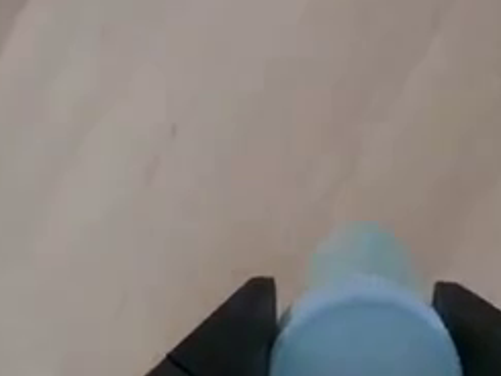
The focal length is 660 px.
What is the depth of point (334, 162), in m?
0.252
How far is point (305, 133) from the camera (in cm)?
25.2
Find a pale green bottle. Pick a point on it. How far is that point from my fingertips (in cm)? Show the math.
Where the fingertips would meet: pixel (363, 318), depth ≈ 11.0 cm
Pale green bottle: pixel (362, 364), depth ≈ 8.6 cm
Ahead = object depth − fingertip depth = 8.6 − 11.0 = -2.4 cm
Right of the fingertips ≈ -0.2 cm
Down from the fingertips ≈ 0.2 cm
Distance = √(ahead² + right² + down²) = √((-2.4)² + (-0.2)² + 0.2²) = 2.4 cm
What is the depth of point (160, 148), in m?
0.251
